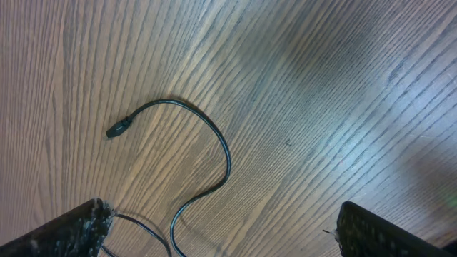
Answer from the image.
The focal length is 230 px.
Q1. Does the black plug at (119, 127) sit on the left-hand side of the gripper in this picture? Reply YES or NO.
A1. YES

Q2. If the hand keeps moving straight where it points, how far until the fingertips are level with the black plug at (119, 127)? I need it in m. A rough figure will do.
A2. 0.18

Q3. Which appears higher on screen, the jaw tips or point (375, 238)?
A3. the jaw tips

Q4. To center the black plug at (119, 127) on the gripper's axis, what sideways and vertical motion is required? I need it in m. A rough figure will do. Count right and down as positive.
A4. [-0.13, 0.04]

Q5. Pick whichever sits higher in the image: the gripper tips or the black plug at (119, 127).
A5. the black plug at (119, 127)

